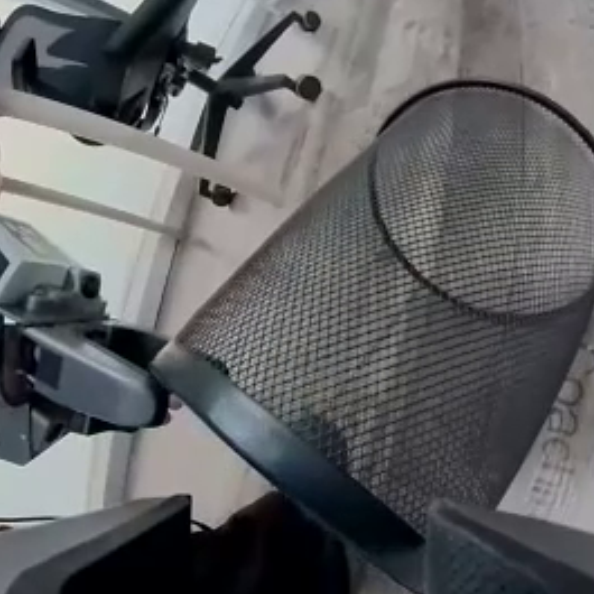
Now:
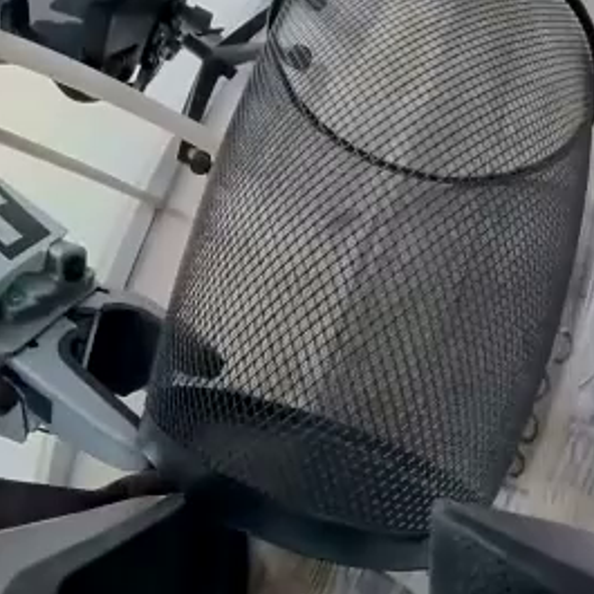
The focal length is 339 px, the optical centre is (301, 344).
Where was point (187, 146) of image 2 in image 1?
[206, 183]
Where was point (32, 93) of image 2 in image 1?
[37, 139]
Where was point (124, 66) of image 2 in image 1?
[135, 108]
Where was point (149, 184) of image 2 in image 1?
[166, 217]
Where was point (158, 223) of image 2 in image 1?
[181, 253]
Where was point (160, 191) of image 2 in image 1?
[178, 222]
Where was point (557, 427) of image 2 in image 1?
[590, 421]
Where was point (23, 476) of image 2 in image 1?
[76, 507]
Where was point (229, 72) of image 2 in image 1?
[236, 103]
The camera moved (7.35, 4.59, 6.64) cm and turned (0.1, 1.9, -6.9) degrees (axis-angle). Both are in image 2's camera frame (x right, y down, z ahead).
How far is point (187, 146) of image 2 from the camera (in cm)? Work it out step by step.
In image 1: (206, 183)
Lens distortion: too large to triangulate
Depth ≈ 85.3 cm
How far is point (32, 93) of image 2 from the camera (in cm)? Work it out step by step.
In image 1: (37, 139)
Lens distortion: too large to triangulate
Depth ≈ 101.4 cm
